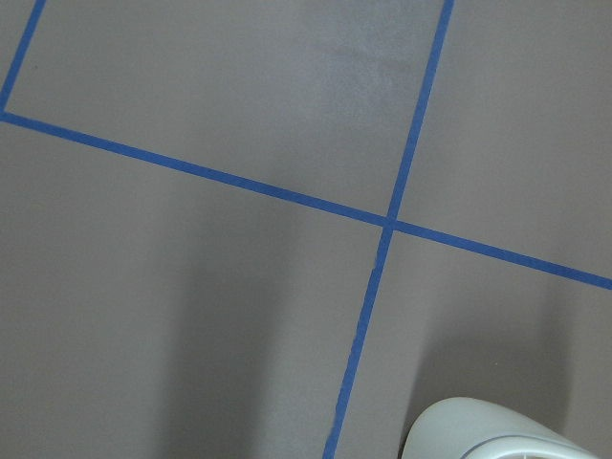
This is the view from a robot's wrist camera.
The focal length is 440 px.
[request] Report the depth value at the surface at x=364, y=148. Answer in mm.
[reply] 432 mm
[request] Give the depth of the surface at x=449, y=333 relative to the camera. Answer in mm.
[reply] 413 mm
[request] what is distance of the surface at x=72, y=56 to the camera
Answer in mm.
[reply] 443 mm
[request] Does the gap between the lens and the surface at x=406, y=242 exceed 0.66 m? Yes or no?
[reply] No
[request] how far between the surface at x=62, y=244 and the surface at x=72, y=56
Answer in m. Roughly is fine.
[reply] 0.19 m
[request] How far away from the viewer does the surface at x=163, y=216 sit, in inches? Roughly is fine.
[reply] 17 in
